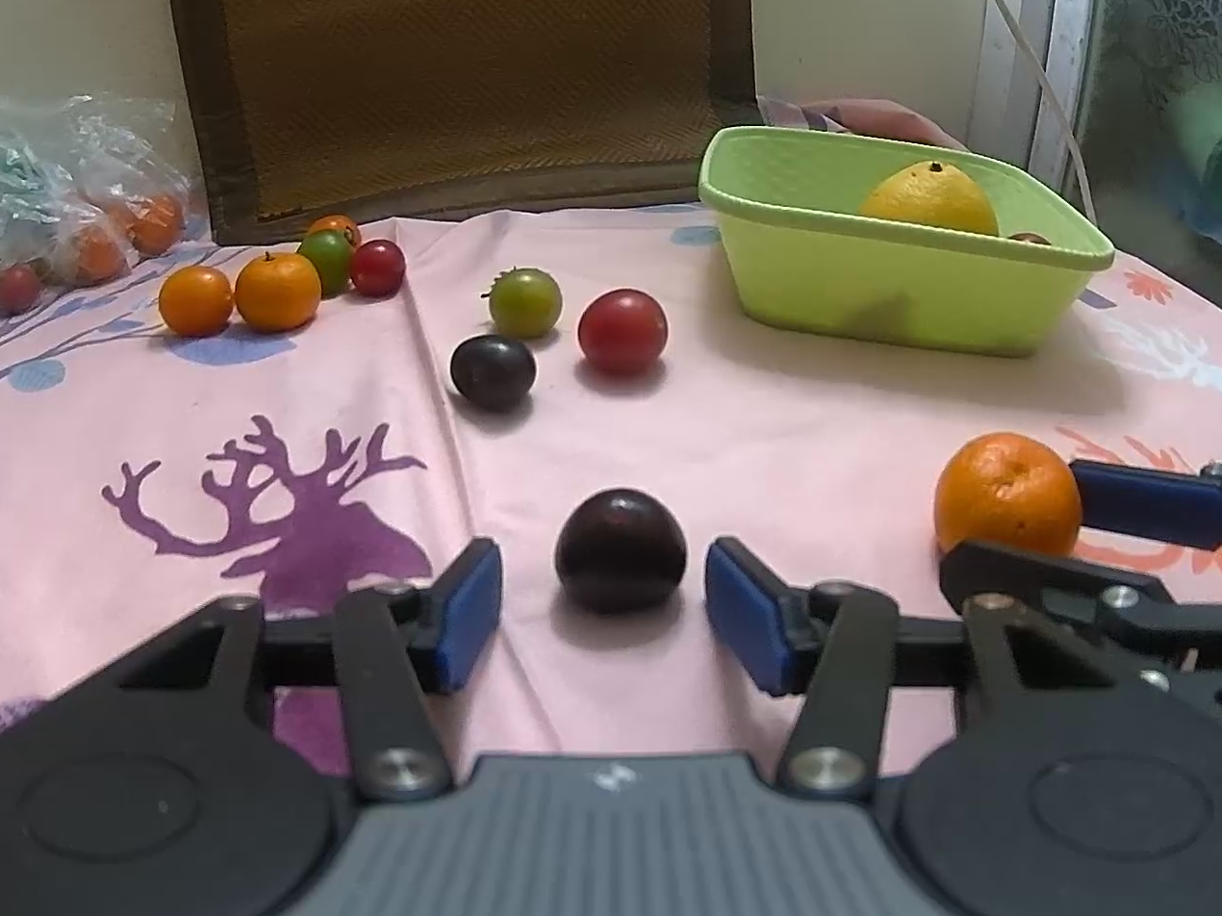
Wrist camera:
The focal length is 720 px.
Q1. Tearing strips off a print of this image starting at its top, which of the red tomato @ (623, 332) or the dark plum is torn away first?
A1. The red tomato

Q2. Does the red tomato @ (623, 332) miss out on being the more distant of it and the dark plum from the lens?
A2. No

